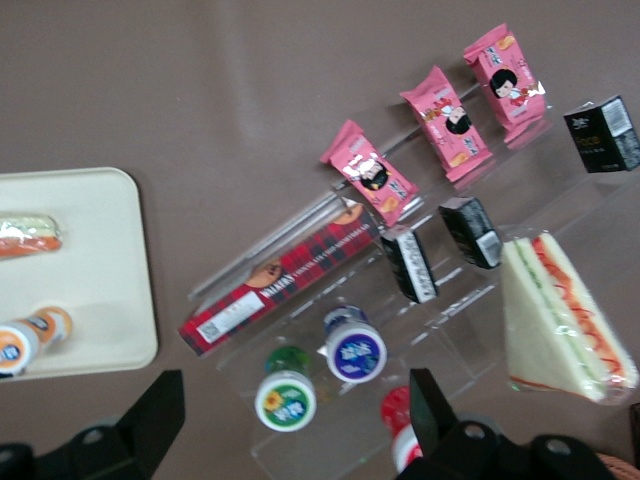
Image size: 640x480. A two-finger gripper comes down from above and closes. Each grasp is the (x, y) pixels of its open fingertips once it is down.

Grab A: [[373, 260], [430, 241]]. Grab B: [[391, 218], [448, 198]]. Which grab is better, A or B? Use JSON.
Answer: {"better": "A", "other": "slips"}

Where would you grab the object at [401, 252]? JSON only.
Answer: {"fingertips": [[383, 272], [428, 252]]}

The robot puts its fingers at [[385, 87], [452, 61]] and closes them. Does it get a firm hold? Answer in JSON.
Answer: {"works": false, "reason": "off_balance"}

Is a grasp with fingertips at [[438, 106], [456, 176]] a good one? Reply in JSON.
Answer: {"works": false, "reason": "too_narrow"}

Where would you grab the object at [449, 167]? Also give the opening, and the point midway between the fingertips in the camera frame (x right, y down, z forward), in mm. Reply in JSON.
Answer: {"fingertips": [[410, 147], [467, 108]], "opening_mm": 85, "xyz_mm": [141, -138, 473]}

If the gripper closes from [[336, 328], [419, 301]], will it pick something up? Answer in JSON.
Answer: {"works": false, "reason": "finger_hits_object"}

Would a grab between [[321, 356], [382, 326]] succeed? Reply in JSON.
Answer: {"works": true}

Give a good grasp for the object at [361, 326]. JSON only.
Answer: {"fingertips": [[317, 357], [389, 331]]}

